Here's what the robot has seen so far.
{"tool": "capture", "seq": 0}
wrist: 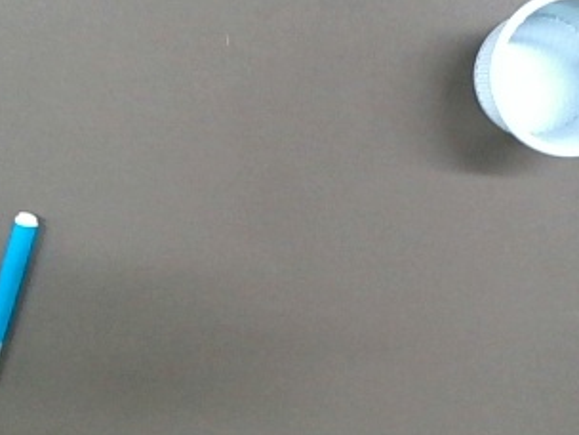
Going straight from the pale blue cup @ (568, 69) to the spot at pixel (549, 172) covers 6.9 centimeters.
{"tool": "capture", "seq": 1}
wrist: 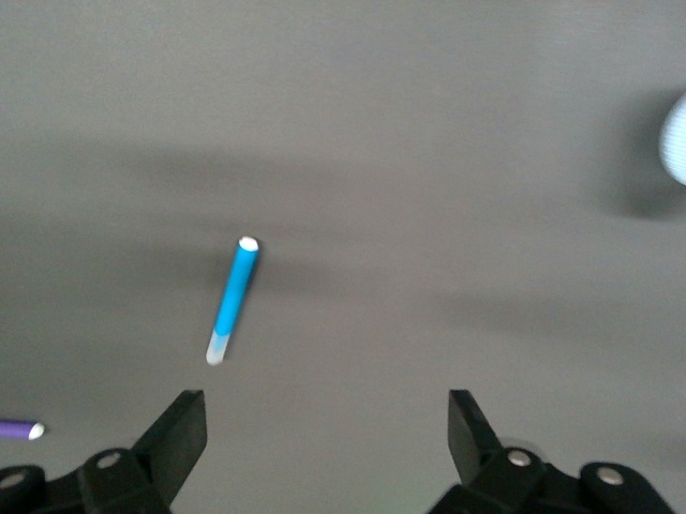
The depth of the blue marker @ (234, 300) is 35.6 centimeters.
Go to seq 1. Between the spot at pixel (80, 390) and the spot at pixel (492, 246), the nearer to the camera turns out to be the spot at pixel (492, 246).
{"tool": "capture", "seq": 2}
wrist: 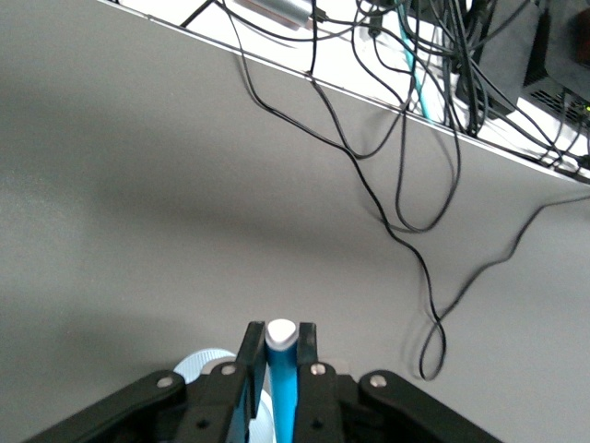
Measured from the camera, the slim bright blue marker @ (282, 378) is 15.1 centimeters away.
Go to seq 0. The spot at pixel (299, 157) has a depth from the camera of 50.2 centimeters.
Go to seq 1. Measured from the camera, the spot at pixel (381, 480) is 44.6 centimeters away.
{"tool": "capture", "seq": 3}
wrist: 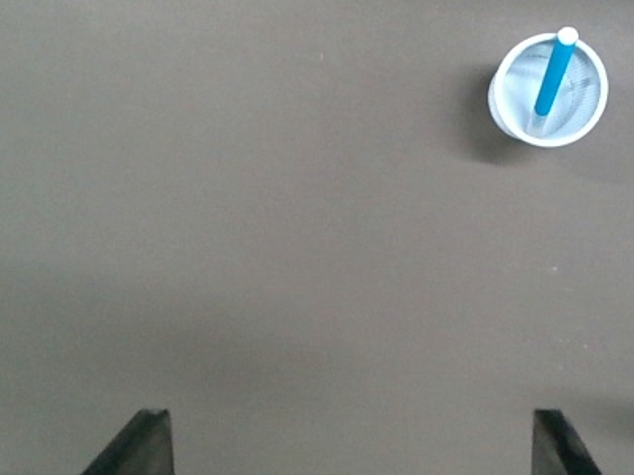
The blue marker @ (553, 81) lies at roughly 49.2 centimeters from the camera.
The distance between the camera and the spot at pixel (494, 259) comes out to 59.6 centimeters.
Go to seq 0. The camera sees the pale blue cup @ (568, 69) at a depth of 47.3 centimeters.
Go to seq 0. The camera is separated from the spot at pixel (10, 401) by 55.1 centimeters.
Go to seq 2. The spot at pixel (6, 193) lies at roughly 29.9 centimeters from the camera.
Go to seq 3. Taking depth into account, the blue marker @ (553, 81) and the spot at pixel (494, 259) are 18.5 centimeters apart.
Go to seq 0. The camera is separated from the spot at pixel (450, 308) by 51.2 centimeters.
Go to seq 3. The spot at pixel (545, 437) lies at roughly 13.3 centimeters from the camera.
